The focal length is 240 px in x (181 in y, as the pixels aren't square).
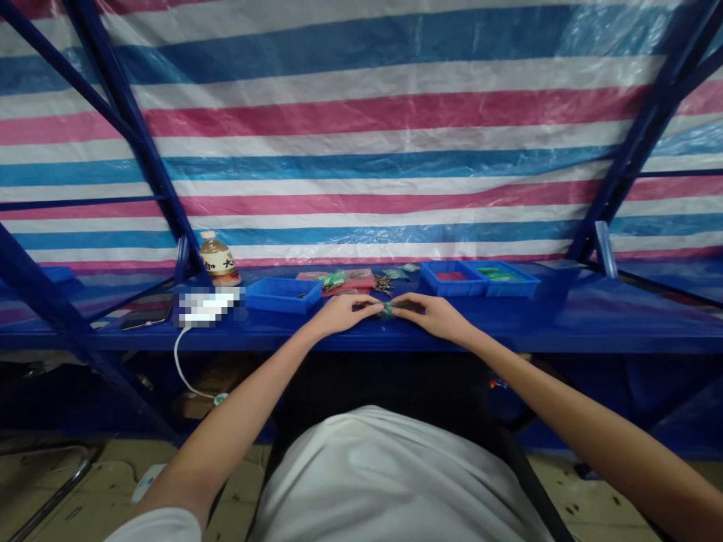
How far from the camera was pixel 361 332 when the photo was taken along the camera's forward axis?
1.369ft

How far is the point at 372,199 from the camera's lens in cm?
70.7

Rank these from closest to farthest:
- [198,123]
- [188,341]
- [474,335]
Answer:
[474,335]
[198,123]
[188,341]

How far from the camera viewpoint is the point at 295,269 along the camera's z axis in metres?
0.79

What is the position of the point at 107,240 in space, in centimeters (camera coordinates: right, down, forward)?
(-84.5, -13.4, 71.6)

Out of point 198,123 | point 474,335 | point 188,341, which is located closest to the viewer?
point 474,335

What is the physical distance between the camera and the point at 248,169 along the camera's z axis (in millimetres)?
626

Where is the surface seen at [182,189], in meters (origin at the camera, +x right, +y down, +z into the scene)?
(-0.494, -0.298, 0.615)

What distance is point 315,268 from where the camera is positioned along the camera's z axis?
765 mm

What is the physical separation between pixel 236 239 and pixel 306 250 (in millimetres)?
227

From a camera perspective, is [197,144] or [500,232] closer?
[197,144]

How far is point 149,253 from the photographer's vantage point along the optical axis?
72.7cm

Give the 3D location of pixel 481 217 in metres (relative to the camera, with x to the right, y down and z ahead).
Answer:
(0.342, -0.202, 0.717)

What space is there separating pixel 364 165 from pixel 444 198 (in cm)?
25.2

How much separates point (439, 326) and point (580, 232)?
25.82 inches

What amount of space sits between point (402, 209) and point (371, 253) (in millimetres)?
194

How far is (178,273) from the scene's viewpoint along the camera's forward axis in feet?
2.12

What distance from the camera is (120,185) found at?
0.61 meters

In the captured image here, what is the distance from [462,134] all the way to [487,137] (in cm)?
5.7

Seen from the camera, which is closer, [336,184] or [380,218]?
[336,184]

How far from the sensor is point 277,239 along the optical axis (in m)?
0.75

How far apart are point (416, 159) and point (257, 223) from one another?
497 millimetres

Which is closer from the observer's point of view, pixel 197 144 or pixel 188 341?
pixel 197 144
